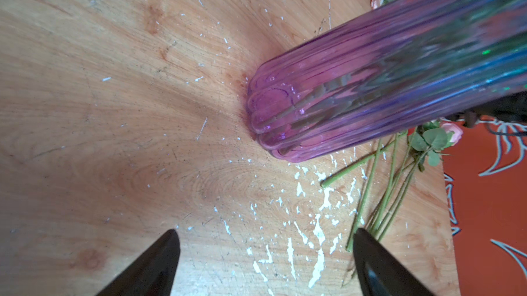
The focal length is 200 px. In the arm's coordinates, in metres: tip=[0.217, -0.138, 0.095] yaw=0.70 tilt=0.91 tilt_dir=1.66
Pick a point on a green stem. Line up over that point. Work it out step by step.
Green stem: at (373, 169)
Where the gripper would land: (201, 215)
Gap right in the image ≈ 0.284 m
Gap up in the image ≈ 0.039 m
Image right, in the arm's axes = (cos(yaw), sin(yaw)) = (cos(0.70), sin(0.70)) = (0.765, 0.644)
Image up, in the arm's axes = (-sin(yaw), cos(yaw)) = (-0.644, 0.765)
Move = gap right × image right + gap up × image up = 0.284 × (0.765, 0.644) + 0.039 × (-0.644, 0.765) = (0.192, 0.213) m
Target = tip + move = (0.217, -0.138) + (0.192, 0.213) = (0.409, 0.075) m
Length of the move = √(0.192² + 0.213²) = 0.287 m
Lined up before moving (within 0.02 m)? 0.287 ≥ 0.02, so no
